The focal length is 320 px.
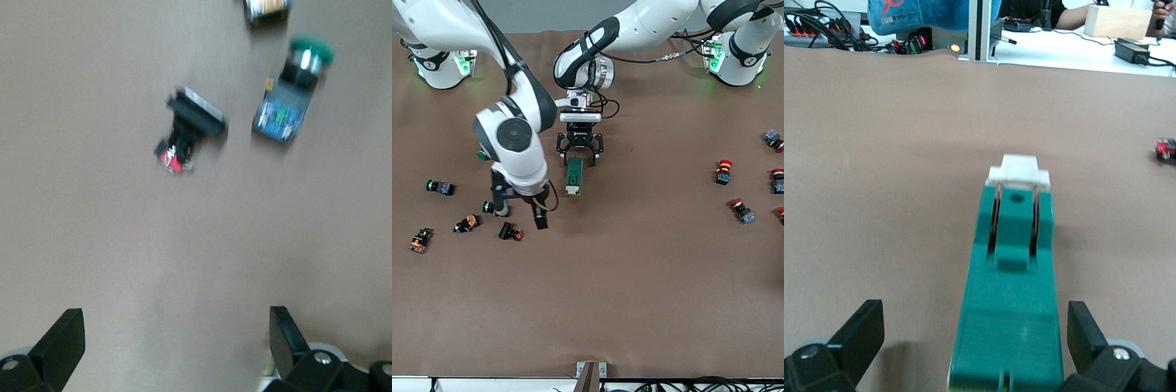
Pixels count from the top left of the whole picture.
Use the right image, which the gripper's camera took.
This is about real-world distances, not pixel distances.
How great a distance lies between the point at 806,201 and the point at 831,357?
0.168 metres

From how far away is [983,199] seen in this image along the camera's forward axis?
175 millimetres

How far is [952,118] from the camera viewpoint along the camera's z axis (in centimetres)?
39.2

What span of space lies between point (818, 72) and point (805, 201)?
376mm

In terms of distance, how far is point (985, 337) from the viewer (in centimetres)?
12.6

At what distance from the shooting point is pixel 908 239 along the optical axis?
0.214 metres

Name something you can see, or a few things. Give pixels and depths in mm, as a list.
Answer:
- white handle (1018,170): 198 mm
- switch (1009,303): 138 mm

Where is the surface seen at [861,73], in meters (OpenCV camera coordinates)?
(-0.198, -0.206, 0.539)

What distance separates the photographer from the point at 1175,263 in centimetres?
20.4

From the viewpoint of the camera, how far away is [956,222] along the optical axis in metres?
0.230

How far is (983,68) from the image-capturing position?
60.6 cm

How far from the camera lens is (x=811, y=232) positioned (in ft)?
0.711

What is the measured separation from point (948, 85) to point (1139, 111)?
0.960ft

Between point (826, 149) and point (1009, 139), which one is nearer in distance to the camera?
point (826, 149)

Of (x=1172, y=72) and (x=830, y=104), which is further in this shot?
(x=1172, y=72)

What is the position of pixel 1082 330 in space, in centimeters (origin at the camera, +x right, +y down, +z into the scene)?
(4.0, 5.3, 12.2)

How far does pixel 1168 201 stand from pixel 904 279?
0.225 meters

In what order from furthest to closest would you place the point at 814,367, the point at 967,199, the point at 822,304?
the point at 967,199 → the point at 822,304 → the point at 814,367
